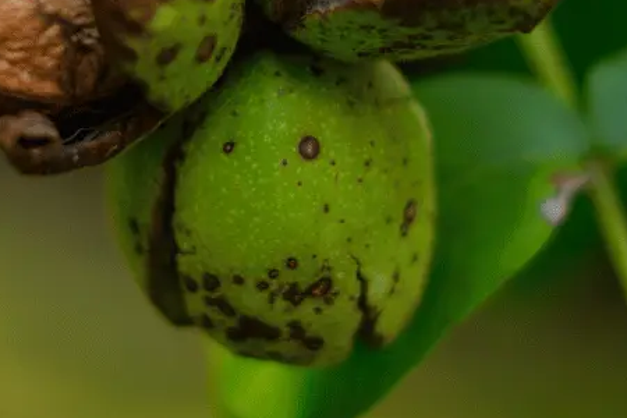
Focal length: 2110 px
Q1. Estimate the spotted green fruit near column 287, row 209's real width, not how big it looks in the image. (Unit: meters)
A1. My estimate is 0.044 m.

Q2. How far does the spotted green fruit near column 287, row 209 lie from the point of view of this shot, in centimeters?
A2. 28.4 cm, roughly.

